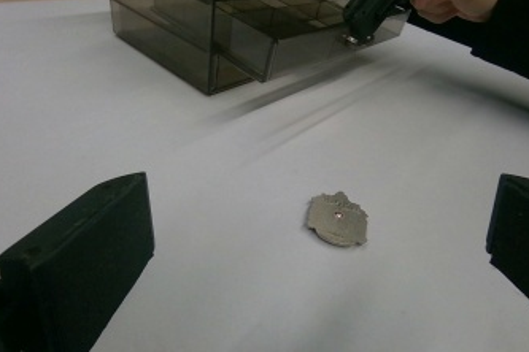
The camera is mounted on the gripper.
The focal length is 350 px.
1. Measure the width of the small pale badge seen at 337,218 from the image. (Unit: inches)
1.4 inches
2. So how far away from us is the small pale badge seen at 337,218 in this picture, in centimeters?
19.6 centimeters
